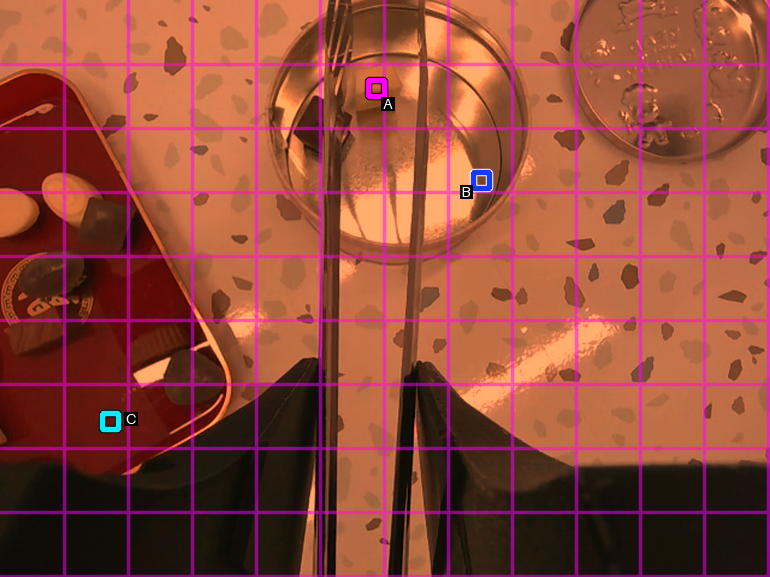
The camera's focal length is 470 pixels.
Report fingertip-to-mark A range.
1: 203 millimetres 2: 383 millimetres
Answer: 1
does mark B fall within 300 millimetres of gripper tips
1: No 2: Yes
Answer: 2
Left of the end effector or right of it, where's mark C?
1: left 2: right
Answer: 1
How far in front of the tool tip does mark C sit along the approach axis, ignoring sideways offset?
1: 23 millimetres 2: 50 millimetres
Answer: 2
